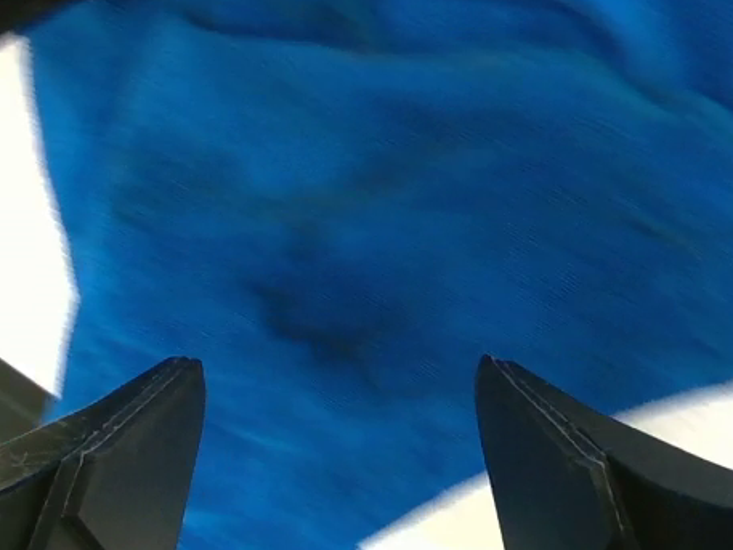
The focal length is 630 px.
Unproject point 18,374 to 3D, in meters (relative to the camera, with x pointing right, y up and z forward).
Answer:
(-0.131, -0.037, 0.231)

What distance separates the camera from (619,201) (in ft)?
0.491

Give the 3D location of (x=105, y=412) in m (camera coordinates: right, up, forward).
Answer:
(-0.043, -0.023, 0.102)

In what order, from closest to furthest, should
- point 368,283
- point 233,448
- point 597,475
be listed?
1. point 597,475
2. point 368,283
3. point 233,448

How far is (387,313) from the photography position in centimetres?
17.5

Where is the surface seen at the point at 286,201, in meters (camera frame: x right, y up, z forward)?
(-0.020, 0.018, 0.158)

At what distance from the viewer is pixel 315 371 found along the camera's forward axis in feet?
0.621

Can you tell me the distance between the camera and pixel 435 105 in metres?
0.145

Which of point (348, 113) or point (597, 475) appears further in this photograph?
point (348, 113)

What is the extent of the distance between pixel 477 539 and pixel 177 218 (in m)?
0.153

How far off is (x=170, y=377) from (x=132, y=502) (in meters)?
0.030

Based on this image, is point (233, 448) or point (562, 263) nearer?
point (562, 263)

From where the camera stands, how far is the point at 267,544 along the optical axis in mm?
229

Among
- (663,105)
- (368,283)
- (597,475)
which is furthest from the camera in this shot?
(368,283)

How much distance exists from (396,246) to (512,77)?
0.049 metres

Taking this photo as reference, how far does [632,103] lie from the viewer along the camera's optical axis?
0.141 m

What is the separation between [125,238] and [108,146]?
0.080 feet

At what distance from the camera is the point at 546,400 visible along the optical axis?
11.2 cm

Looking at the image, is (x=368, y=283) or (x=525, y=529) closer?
(x=525, y=529)

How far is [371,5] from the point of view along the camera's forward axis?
0.142 m

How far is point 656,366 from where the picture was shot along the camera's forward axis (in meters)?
0.167

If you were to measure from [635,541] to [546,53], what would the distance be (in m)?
0.104

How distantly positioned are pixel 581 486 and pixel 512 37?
0.324ft
